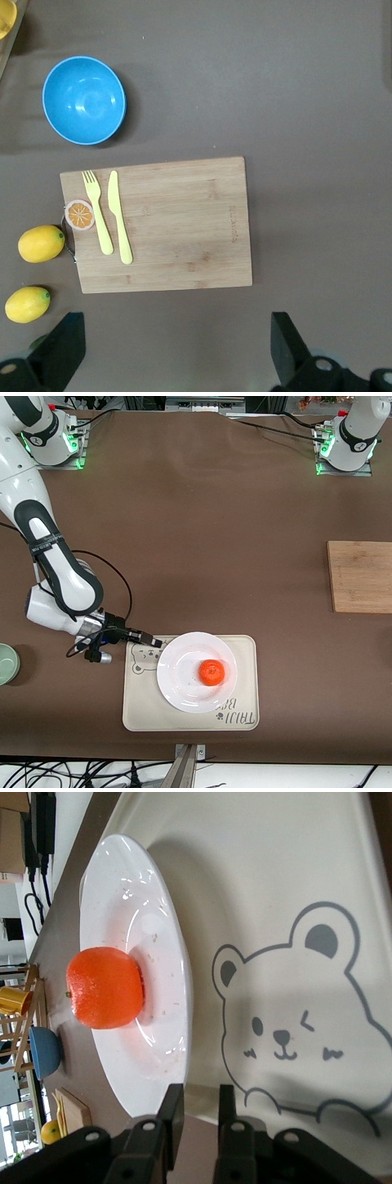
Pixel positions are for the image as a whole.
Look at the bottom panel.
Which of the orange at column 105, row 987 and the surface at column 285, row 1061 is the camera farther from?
The orange at column 105, row 987.
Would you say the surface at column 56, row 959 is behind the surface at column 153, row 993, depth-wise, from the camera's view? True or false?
True.
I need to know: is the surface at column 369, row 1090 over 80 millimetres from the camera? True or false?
True.
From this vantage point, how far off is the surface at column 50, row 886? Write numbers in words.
Six hundred eighty-eight millimetres.
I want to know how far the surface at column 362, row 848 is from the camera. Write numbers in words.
One hundred fifteen millimetres.
